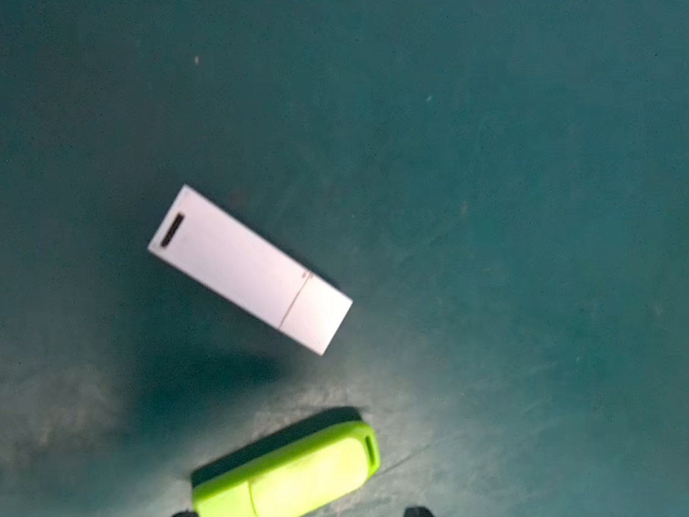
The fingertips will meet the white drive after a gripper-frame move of 2 centimetres left, 4 centimetres up and 4 centimetres forward.
